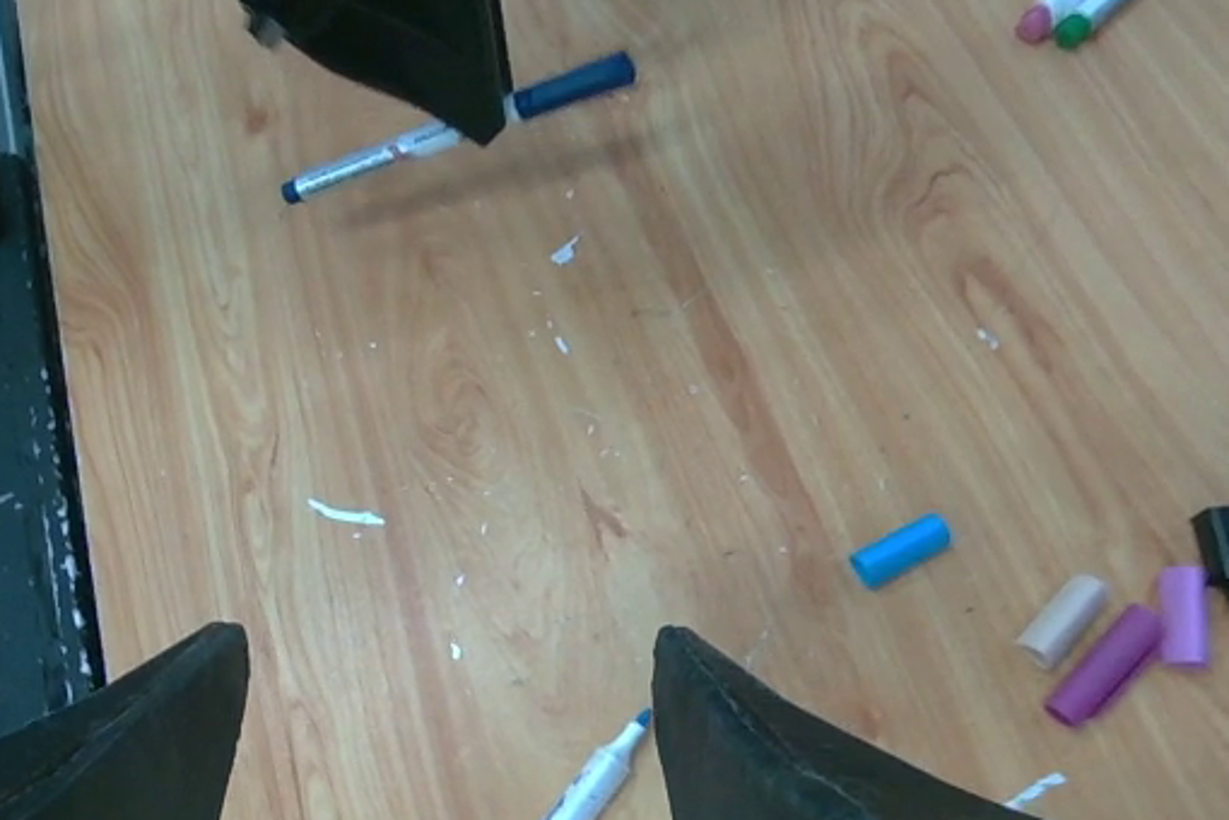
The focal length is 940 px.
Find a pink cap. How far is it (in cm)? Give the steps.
Position in the image: (1182, 582)
Edges: (1182, 565), (1186, 666)
Span in pixels = √((1186 - 1182)² + (666 - 565)²) = 101 px
True span ≈ 3.1 cm
Distance from the camera = focal length × true span / span in pixels = 940 × 3.1 / 101 = 28.9 cm
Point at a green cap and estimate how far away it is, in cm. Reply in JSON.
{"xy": [1075, 27], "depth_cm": 35.0}
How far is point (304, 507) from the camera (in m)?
0.370
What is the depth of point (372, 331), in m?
0.389
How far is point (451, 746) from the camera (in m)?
0.327
